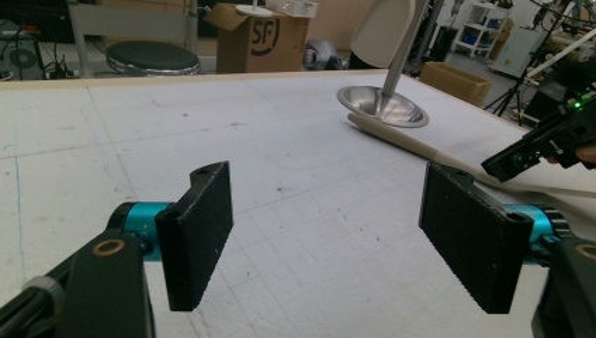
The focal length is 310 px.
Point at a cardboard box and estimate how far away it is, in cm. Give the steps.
Position in the image: (456, 82)
Opposite edges: (423, 67), (485, 94)
Size in the image = √((485 - 423)² + (94 - 67)²) = 68 px
Physical size ≈ 43.6 cm
Depth = focal length × physical size / size in the image = 310 × 43.6 / 68 = 198.8 cm
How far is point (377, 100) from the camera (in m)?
0.48
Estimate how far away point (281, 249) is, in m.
0.21
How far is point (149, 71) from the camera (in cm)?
103.0
